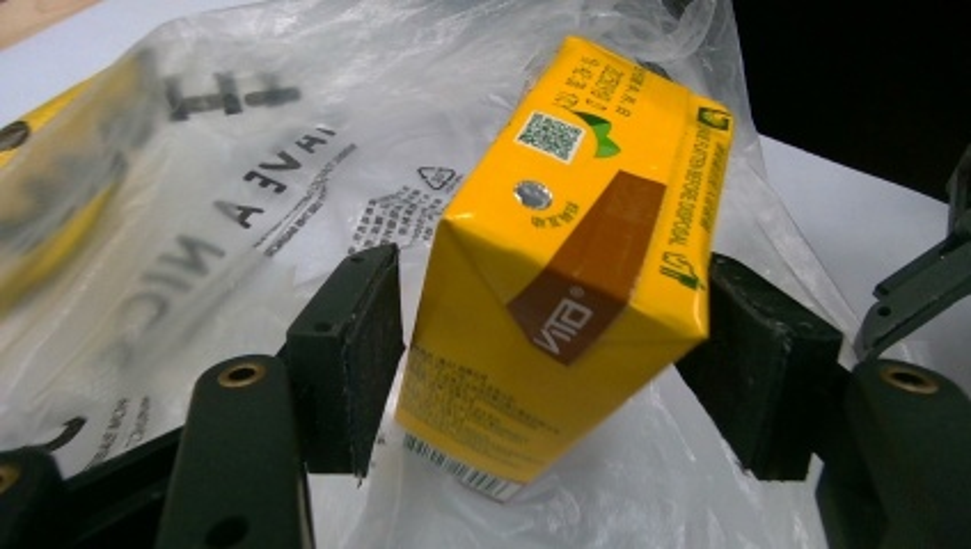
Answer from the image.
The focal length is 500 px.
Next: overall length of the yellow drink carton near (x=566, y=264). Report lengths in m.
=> Approximately 0.114 metres
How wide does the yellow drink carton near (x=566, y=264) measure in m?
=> Approximately 0.039 metres
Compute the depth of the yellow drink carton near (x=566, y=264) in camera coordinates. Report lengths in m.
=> Approximately 0.069 metres
